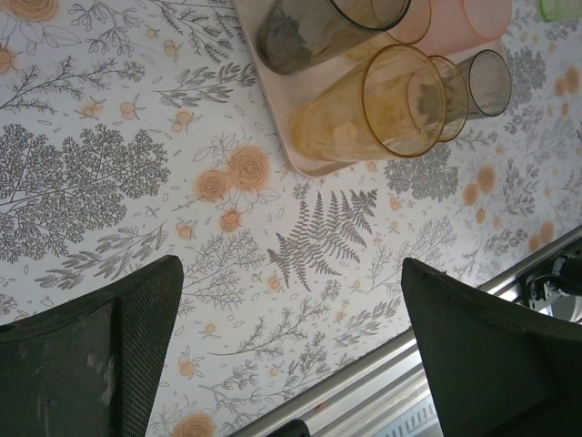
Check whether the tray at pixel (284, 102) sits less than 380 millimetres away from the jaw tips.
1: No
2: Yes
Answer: 2
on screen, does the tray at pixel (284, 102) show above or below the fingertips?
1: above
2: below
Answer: 1
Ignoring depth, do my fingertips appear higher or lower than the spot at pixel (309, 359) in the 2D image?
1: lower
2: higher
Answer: 2
